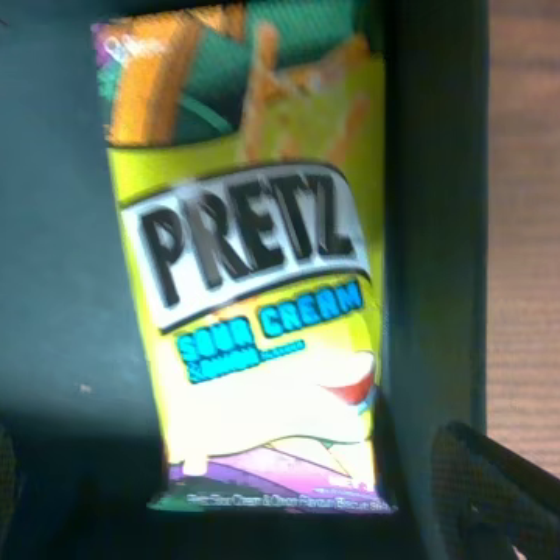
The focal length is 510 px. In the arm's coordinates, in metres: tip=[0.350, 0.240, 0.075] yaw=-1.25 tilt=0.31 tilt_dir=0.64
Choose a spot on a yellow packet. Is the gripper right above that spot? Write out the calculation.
Yellow packet: at (243, 83)
Spot straight below the gripper: (232, 382)
Error right in the image ≈ 0.001 m
Error up in the image ≈ 0.080 m
Image right, in the arm's axes = (cos(yaw), sin(yaw)) = (cos(-1.25), sin(-1.25)) = (0.315, -0.949)
Image up, in the arm's axes = (-sin(yaw), cos(yaw)) = (0.949, 0.315)
Move = error right × image right + error up × image up = 0.001 × (0.315, -0.949) + 0.080 × (0.949, 0.315) = (0.076, 0.024) m
New position = tip + move = (0.350, 0.240) + (0.076, 0.024) = (0.426, 0.264) m
Length of the move = √(0.076² + 0.024²) = 0.080 m
Lined up (within 0.02 m)? 0.080 ≥ 0.02, so no
